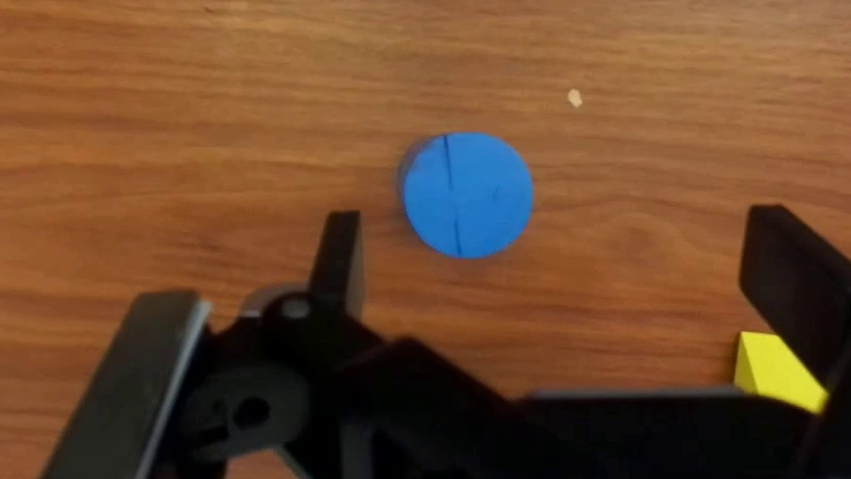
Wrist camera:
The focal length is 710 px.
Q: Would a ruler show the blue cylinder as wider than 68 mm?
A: No
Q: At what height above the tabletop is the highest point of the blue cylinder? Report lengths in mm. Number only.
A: 69
